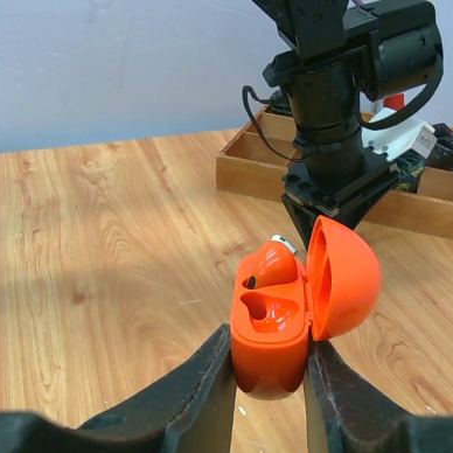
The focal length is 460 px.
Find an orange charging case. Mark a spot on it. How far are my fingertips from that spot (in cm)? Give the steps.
Where the fingertips would meet: at (271, 337), depth ≈ 14.9 cm
Orange charging case: at (264, 359), depth ≈ 11.0 cm
Forward = object depth - fingertip depth = 11.0 - 14.9 = -3.9 cm
Right of the fingertips ≈ 0.0 cm
Down from the fingertips ≈ 0.0 cm
Total distance = sqrt(forward^2 + right^2 + down^2) = sqrt((-3.9)^2 + 0.0^2 + 0.0^2) = 3.9 cm
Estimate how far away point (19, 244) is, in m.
0.480
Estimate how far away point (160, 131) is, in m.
0.734
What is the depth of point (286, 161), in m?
0.652
